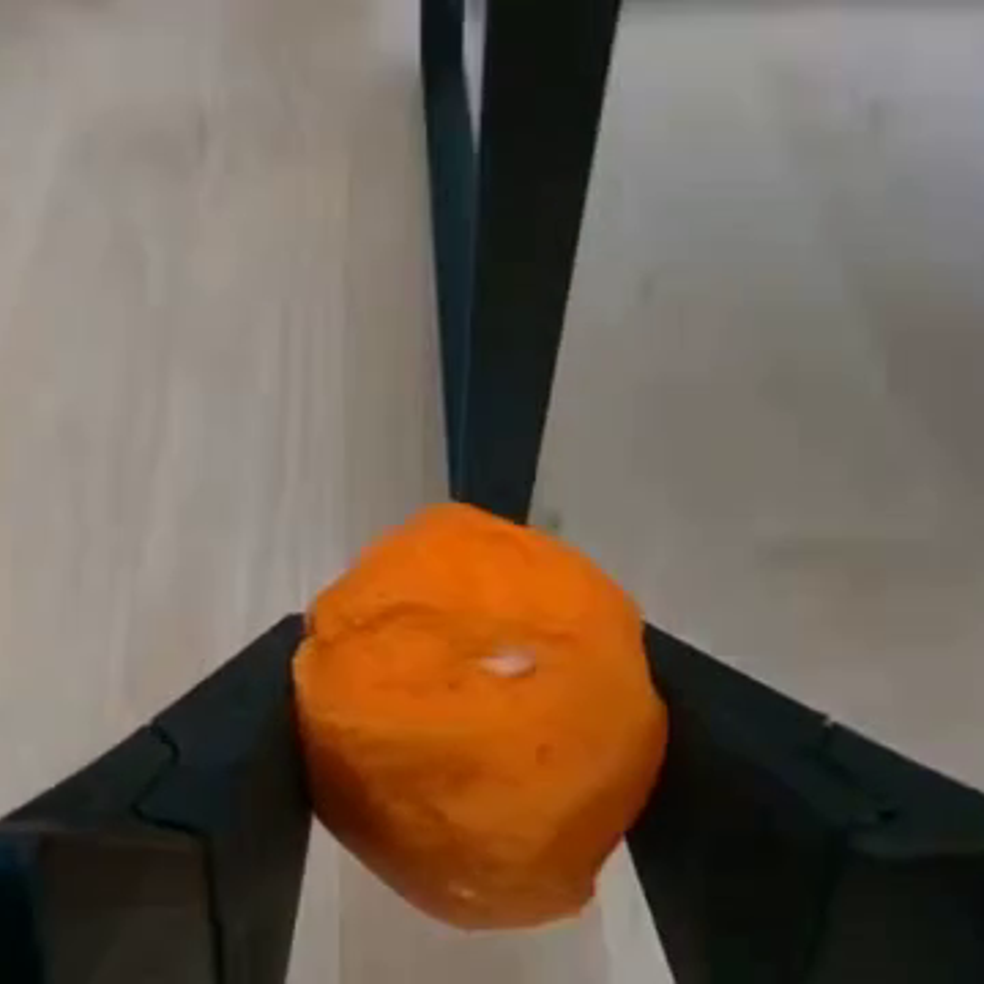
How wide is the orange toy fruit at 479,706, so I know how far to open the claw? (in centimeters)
3.5 centimeters.
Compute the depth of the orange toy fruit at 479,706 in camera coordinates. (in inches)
3.1 inches.
